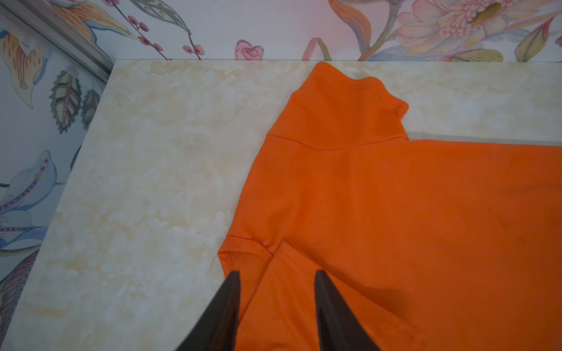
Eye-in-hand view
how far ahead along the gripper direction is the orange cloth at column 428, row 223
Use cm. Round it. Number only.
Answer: 11
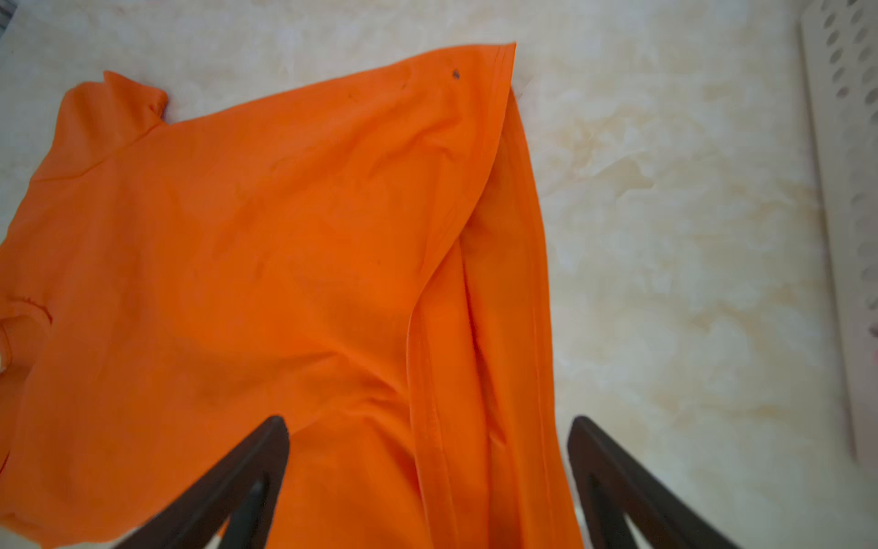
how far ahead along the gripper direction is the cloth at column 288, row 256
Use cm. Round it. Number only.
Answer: 18
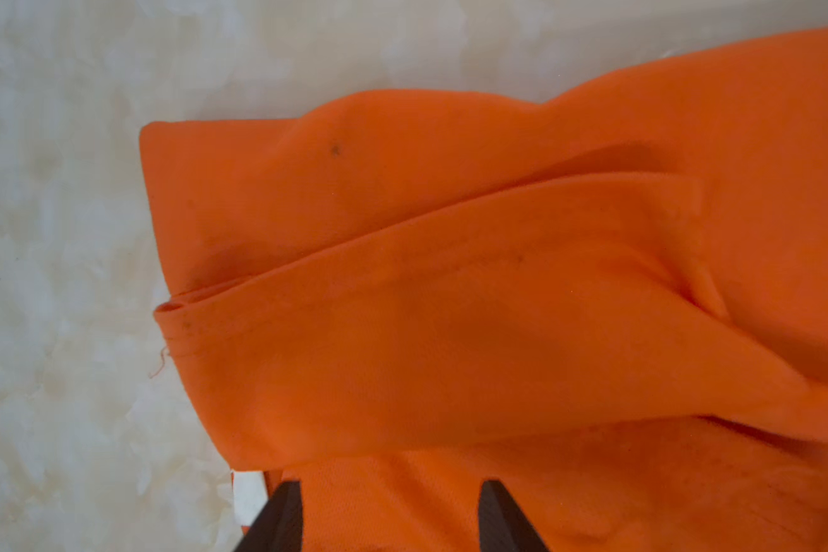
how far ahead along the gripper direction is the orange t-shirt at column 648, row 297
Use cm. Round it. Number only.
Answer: 2
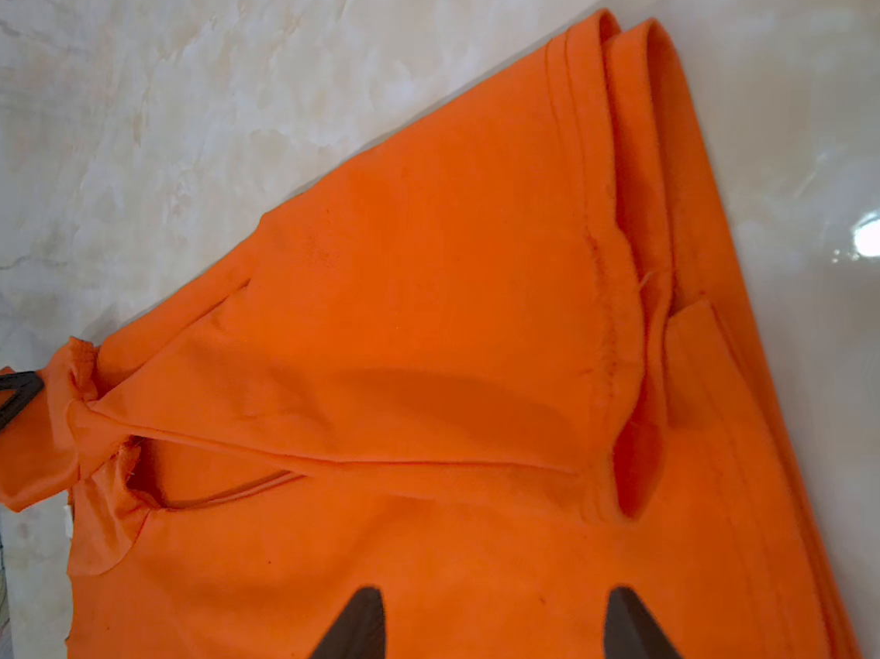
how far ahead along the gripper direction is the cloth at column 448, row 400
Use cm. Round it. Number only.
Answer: 9
